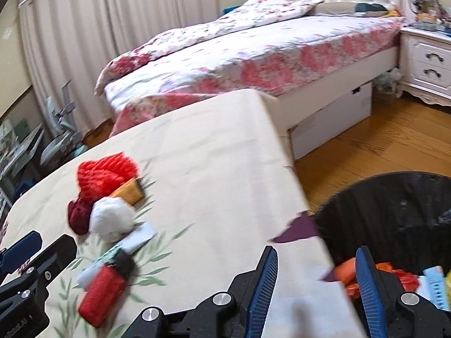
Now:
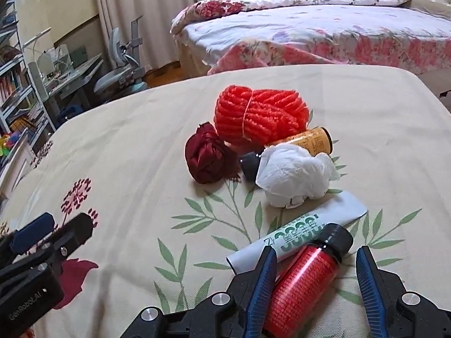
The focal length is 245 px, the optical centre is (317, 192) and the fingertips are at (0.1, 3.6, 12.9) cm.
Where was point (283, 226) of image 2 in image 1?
[103, 255]
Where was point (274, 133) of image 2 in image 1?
[106, 190]
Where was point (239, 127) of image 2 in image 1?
[89, 191]
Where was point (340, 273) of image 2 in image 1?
[132, 282]
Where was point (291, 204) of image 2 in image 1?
[113, 238]
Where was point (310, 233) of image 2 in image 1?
[108, 259]
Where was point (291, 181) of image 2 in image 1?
[102, 223]
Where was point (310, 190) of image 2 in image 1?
[115, 227]
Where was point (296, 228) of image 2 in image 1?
[104, 256]
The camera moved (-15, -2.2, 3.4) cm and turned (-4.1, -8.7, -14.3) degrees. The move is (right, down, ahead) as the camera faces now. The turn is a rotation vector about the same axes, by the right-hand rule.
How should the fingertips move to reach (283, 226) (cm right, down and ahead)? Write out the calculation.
In image 1: (103, 255)
Lens distortion: too large to triangulate
Depth by eye ≈ 14.4 cm
Right of the camera = (x − centre x) × depth / focal length = (283 − 317) × 14.4 / 245 = -2.0 cm
Down from the camera = (y − centre y) × depth / focal length = (226 − 192) × 14.4 / 245 = 2.0 cm
From the fingertips = (right, down, depth) − fingertips = (-2.0, 2.0, 14.4) − (0.1, 3.6, 12.9) = (-2.1, -1.6, 1.5) cm
Between the fingers? no
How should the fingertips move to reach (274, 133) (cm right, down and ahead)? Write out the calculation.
In image 1: (106, 190)
Lens distortion: too large to triangulate
Depth by eye ≈ 18.0 cm
Right of the camera ≈ -3.3 cm
Down from the camera ≈ -4.5 cm
From the fingertips = (right, down, depth) − fingertips = (-3.3, -4.5, 18.0) − (0.1, 3.6, 12.9) = (-3.4, -8.1, 5.1) cm
Between the fingers? no
